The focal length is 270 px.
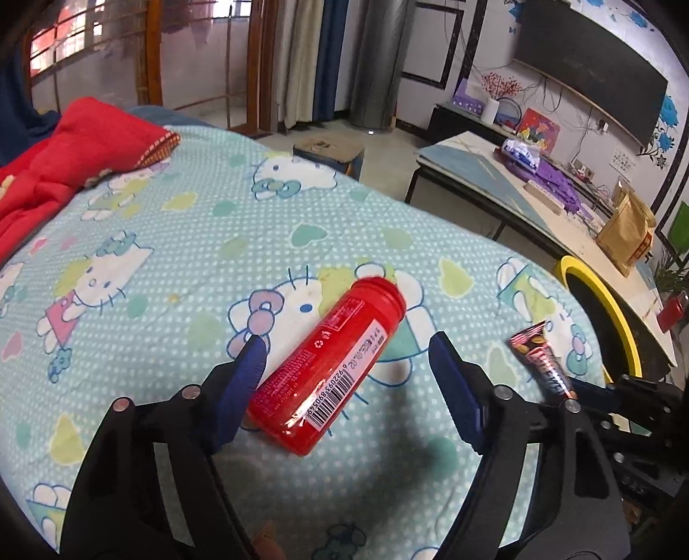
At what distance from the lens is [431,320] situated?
15.7 centimetres

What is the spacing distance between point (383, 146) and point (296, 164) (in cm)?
180.6

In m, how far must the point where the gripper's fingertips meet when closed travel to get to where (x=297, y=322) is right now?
0.030

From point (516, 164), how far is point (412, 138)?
1.514 metres

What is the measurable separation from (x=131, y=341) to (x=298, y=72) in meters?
1.896

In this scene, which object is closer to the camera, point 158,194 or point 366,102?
point 158,194

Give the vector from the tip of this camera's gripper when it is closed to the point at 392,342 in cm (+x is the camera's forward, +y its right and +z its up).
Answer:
(1.4, 2.7, -0.3)

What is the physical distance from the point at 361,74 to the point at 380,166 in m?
0.943

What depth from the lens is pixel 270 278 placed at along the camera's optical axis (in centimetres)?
16.0

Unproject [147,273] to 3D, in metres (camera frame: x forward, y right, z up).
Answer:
(0.145, -0.135, 0.001)

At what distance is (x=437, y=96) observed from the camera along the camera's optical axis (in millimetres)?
1780

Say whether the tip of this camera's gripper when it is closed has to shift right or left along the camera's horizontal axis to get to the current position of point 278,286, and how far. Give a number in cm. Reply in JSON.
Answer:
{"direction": "left", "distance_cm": 3.9}

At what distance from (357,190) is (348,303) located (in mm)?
144

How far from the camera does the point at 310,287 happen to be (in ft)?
0.526

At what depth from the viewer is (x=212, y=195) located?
211 millimetres

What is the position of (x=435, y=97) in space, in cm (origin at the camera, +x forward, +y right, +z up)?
(179.7, 77.6, 151.1)

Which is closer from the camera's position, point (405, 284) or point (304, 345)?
point (304, 345)

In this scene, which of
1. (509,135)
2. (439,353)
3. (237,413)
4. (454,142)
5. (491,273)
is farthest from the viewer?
(509,135)

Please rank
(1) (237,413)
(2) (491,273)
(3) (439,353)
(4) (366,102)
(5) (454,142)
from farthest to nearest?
(4) (366,102) > (5) (454,142) > (2) (491,273) > (3) (439,353) > (1) (237,413)

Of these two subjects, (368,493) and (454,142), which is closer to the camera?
(368,493)

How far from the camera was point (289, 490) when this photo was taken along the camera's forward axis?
0.276 feet

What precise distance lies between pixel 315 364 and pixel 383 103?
226.8 centimetres

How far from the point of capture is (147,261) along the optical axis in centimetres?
15.2

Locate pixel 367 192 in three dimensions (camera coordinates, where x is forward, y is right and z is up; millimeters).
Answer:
(240, 22, 77)

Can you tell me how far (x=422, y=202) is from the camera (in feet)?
2.541

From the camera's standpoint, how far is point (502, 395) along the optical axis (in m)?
0.067

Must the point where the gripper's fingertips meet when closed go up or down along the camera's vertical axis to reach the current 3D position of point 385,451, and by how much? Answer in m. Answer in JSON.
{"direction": "down", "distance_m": 0.047}
